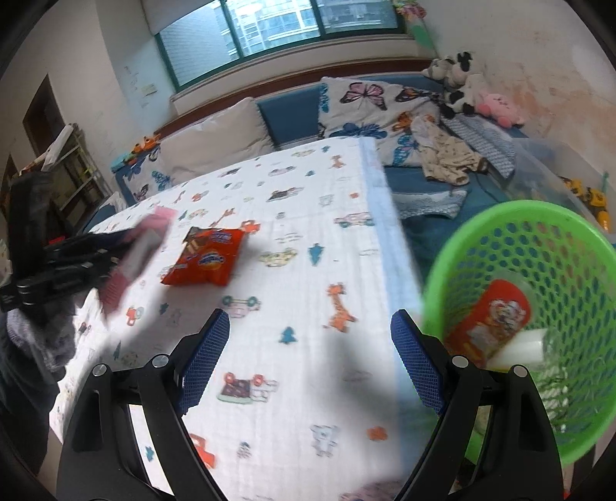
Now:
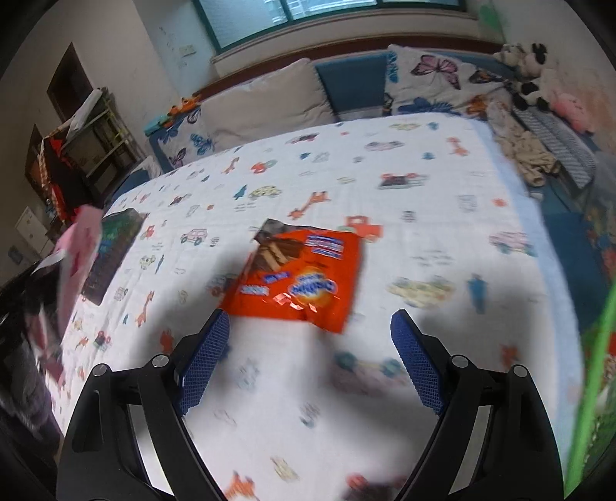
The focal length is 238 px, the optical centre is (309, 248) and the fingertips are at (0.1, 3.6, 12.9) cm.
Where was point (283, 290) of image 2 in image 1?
[195, 263]
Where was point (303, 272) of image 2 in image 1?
[205, 252]
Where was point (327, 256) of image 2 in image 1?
[220, 242]
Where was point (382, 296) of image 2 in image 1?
[253, 263]
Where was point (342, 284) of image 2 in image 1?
[228, 257]
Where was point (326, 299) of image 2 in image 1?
[217, 266]
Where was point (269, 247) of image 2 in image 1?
[191, 242]
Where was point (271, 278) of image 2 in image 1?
[189, 258]
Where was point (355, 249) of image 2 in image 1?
[240, 238]
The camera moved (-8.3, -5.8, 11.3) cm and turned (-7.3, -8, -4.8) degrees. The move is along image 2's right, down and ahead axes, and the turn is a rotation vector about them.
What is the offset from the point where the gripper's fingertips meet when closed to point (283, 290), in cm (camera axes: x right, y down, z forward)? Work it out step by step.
Match in image 1: (195, 263)
Lens distortion: small
With the camera's turn undone = (195, 263) rotated by (7.3, 8, 4.8) degrees = (234, 225)
Disparity in y = 225 - 290 = -65 px
Pixels from centre = 225 - 248 = -23 px
Depth = (focal length * move down - pixels from centre * move ahead) / disparity = (238 * (-5.8) - (-23) * 11.3) / (-65) = (-1380.4 - (-259.9)) / (-65) = -1120.5 / (-65) = 17.2 cm
Right of the camera = (x - centre x) * depth / focal length = (283 - 309) * 17.2 / 238 = -1.9 cm
Down from the camera = (y - centre y) * depth / focal length = (290 - 248) * 17.2 / 238 = 3.0 cm
From the fingertips = (right, down, depth) - fingertips = (-1.9, 3.0, 17.2) - (0.1, 3.6, 12.9) = (-2.0, -0.6, 4.3) cm
Between the fingers? no
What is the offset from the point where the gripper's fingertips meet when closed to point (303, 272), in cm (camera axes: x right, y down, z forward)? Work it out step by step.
Match in image 1: (205, 252)
Lens distortion: too large to triangulate
Depth: about 17.6 cm
Right of the camera = (x - centre x) * depth / focal length = (303 - 309) * 17.6 / 238 = -0.4 cm
Down from the camera = (y - centre y) * depth / focal length = (272 - 248) * 17.6 / 238 = 1.8 cm
From the fingertips = (right, down, depth) - fingertips = (-0.4, 1.8, 17.6) - (0.1, 3.6, 12.9) = (-0.5, -1.8, 4.7) cm
Between the fingers? no
